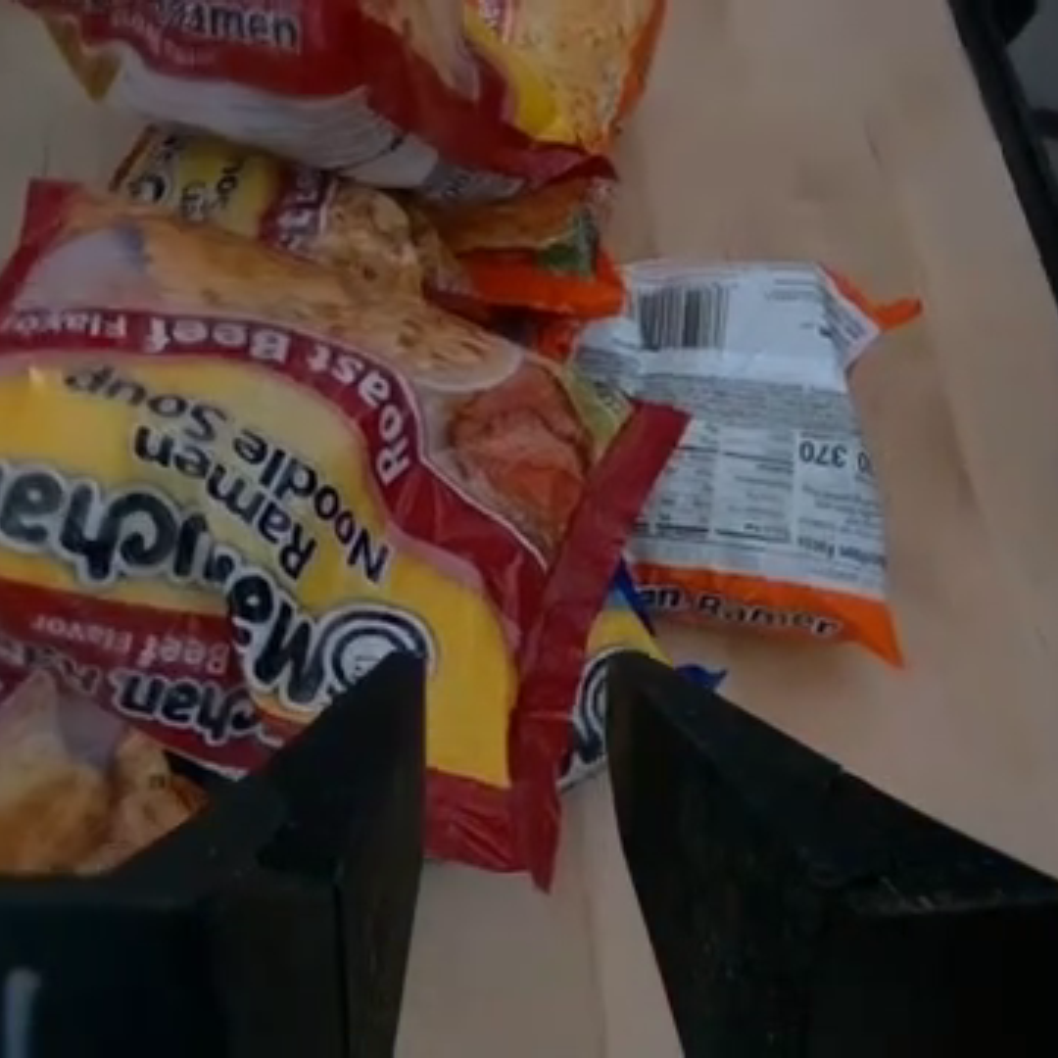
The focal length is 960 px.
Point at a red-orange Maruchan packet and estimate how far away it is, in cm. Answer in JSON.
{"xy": [239, 459], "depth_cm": 16.1}
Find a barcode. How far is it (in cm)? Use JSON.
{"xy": [683, 312], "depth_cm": 27.3}
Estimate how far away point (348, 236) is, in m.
0.223
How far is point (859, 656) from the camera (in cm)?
27.5
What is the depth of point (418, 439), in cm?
18.8
